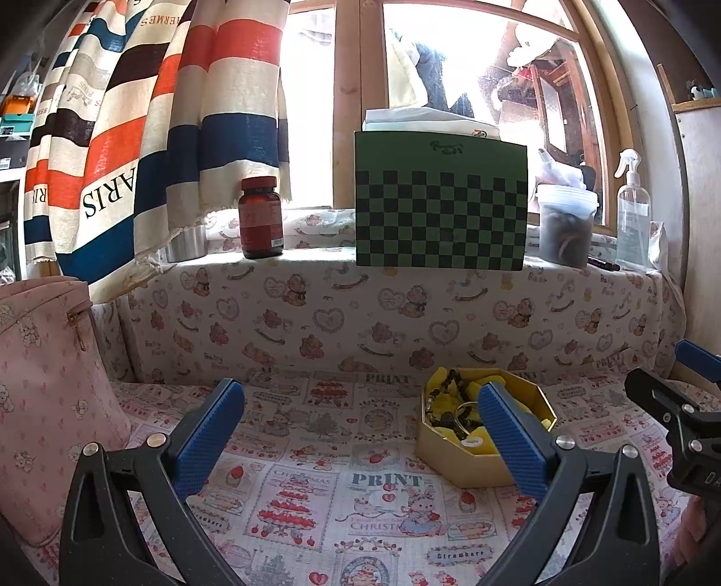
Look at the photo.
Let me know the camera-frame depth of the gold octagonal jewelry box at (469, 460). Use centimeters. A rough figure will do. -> 16 centimeters
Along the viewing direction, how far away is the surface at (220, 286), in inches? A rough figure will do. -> 12 inches
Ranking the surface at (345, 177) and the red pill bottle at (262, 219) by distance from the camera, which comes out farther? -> The surface at (345, 177)
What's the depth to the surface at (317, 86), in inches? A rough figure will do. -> 16 inches
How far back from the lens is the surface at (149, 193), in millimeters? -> 221 millimeters
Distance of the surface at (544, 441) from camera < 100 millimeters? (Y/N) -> Y
